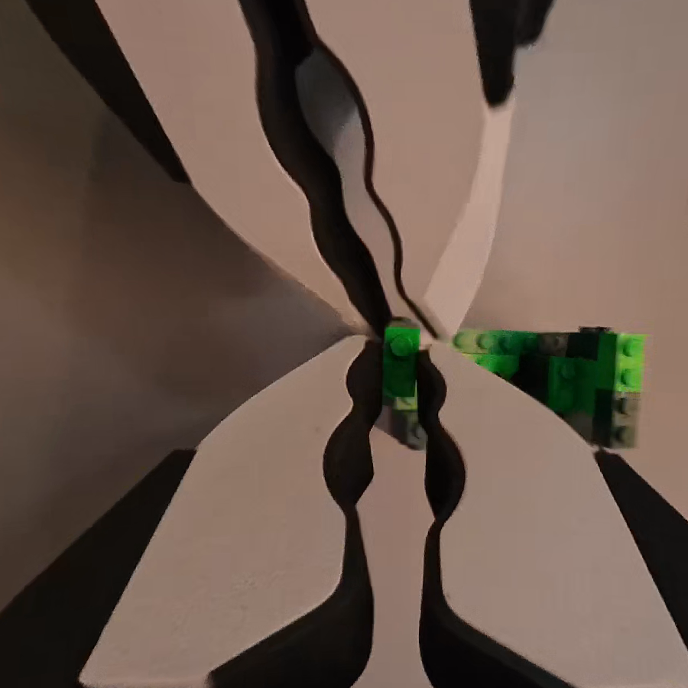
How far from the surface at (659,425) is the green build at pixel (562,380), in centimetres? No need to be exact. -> 8cm.
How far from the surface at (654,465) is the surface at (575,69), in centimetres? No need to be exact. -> 15cm.
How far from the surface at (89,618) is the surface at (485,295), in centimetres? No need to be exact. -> 17cm.
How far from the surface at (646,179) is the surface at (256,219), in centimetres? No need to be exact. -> 16cm.
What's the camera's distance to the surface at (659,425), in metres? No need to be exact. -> 0.23m.
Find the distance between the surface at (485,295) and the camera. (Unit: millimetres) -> 215mm.
